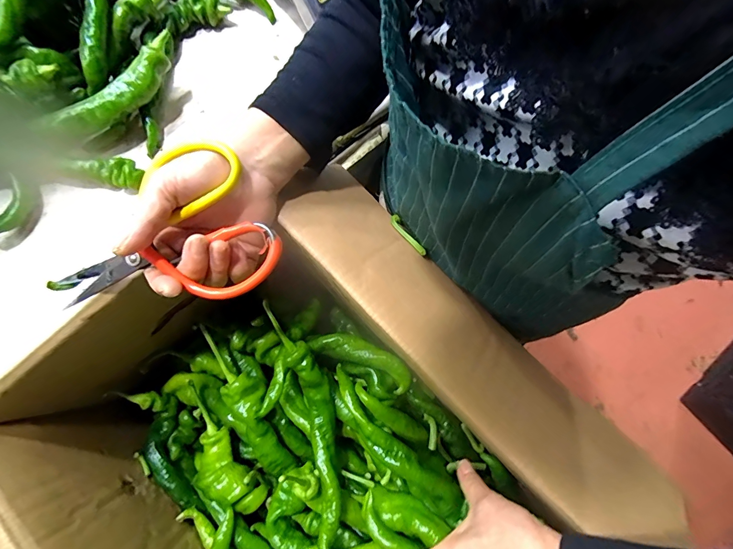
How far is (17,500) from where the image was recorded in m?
0.29

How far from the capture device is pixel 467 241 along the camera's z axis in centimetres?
27.9

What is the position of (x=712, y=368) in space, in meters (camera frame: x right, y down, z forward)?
(1.059, 0.289, 1.139)

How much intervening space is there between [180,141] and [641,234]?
510mm

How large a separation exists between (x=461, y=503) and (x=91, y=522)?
330mm

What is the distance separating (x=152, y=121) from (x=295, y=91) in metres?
0.27

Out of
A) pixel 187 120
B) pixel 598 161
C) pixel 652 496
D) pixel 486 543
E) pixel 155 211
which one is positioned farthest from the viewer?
pixel 187 120

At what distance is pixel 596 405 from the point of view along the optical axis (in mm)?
1198

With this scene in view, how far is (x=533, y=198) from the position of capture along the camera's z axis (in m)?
0.19

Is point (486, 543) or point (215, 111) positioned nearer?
point (486, 543)

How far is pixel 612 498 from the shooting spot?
0.31 meters

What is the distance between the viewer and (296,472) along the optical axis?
409 mm

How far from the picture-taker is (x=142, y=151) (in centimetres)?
48.0

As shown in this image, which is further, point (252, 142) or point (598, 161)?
point (252, 142)

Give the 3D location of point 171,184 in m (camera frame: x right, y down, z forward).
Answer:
(-0.136, -0.063, 0.259)

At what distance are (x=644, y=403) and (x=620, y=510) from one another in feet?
3.70

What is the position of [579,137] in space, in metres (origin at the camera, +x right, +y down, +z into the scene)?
(0.103, -0.066, 0.179)

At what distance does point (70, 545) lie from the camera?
0.956 feet

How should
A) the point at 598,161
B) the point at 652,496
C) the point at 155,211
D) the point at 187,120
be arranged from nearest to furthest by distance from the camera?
the point at 598,161 < the point at 155,211 < the point at 652,496 < the point at 187,120

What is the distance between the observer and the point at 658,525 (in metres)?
0.31

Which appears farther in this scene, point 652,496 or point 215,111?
point 215,111

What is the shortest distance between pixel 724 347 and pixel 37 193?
1672mm

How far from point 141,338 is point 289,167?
0.26m
